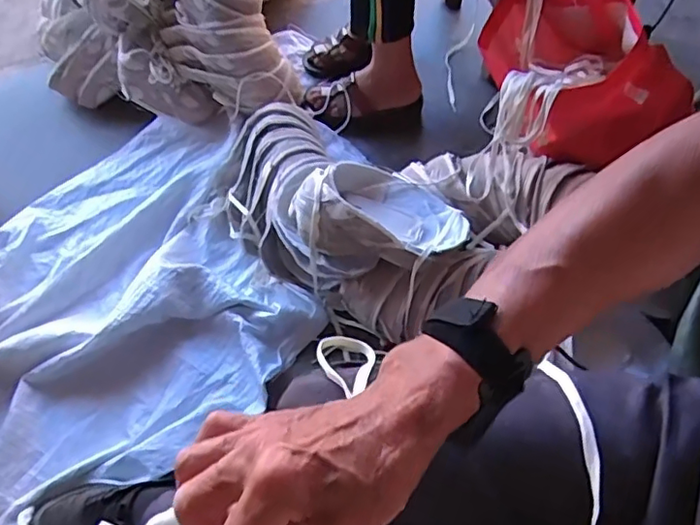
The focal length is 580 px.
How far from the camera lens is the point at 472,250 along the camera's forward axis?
871 mm

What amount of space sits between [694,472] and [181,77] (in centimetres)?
107.5

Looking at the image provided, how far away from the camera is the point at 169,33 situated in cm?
109.2

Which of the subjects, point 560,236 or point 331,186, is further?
point 331,186

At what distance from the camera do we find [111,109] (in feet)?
4.08

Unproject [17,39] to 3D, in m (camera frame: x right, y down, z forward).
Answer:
(-0.809, -0.544, 1.418)

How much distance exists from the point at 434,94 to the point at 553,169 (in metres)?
0.39

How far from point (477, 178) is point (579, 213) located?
1.886 feet

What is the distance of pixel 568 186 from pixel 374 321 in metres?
0.36

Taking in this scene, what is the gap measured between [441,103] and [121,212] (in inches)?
26.64

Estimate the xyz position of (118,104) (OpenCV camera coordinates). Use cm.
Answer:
(-49.1, -33.7, 123.7)

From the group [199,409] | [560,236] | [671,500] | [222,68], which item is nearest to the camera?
[560,236]

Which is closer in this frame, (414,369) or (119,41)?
(414,369)

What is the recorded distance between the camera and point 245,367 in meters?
0.93

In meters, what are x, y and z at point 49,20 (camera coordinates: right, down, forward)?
(-0.612, -0.494, 1.188)

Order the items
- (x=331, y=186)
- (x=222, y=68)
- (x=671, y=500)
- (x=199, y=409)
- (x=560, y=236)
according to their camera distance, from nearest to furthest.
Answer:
(x=560, y=236)
(x=671, y=500)
(x=331, y=186)
(x=199, y=409)
(x=222, y=68)

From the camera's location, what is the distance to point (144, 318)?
90.7 centimetres

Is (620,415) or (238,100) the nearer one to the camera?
(620,415)

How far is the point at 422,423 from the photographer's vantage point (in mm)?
296

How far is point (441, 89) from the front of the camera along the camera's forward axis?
1.23m

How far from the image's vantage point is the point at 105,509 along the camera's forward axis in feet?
2.47

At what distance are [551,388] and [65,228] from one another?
37.85 inches

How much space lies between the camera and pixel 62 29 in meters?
1.14
